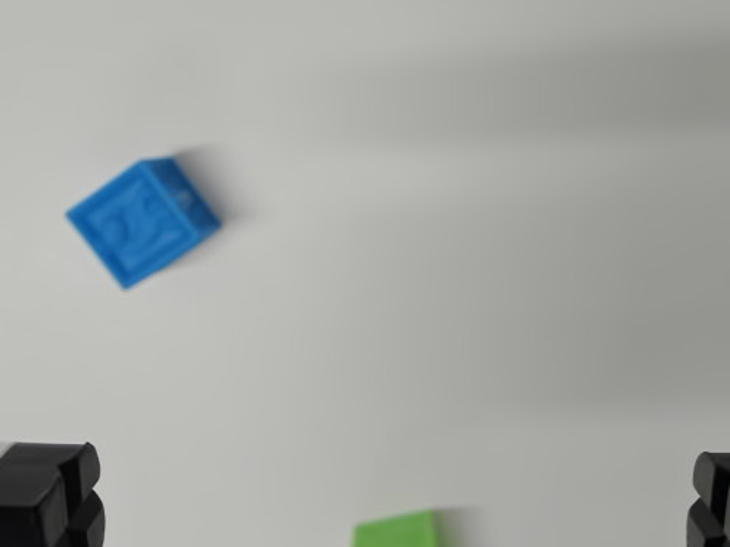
Input: Looking at this photo, what's the depth of the blue cube at column 144, row 219? Measure in inches. Answer in a sentence.
Output: It's 16.8in away.
Input: Looking at this photo, what's the depth of the plain white tabletop at column 518, row 211? Measure in inches. Answer in a sentence.
Output: It's 18.1in away.
Input: Looking at this photo, what's the depth of the spot at pixel column 171, row 137? Measure in inches. Answer in a sentence.
Output: It's 18.3in away.
